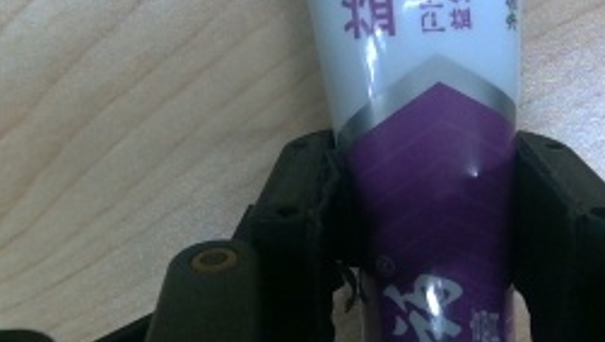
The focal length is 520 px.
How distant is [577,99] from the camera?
96mm

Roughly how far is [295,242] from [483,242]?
1.12 inches

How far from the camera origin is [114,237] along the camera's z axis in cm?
11.4

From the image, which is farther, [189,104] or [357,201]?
[189,104]

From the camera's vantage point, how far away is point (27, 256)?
117 mm

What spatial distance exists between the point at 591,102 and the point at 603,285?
44 mm

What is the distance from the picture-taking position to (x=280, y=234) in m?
0.07

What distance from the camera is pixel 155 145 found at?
4.29 inches

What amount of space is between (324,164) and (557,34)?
5.3cm

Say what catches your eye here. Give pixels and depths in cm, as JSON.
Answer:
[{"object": "light wooden counter", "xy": [44, 51], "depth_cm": 10.7}, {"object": "white-and-purple soft plastic toothpaste tube", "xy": [430, 111], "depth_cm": 7.4}]

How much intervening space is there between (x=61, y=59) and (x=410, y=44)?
71mm

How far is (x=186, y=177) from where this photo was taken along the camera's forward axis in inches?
4.32

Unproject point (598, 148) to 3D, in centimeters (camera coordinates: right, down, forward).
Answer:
(5.9, -0.5, 9.8)

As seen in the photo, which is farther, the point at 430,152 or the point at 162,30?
the point at 162,30

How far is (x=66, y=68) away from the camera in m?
0.11

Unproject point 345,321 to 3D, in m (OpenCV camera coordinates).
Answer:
(0.008, 0.028, 0.099)

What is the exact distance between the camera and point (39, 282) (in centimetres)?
11.8

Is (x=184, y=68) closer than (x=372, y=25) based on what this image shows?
No
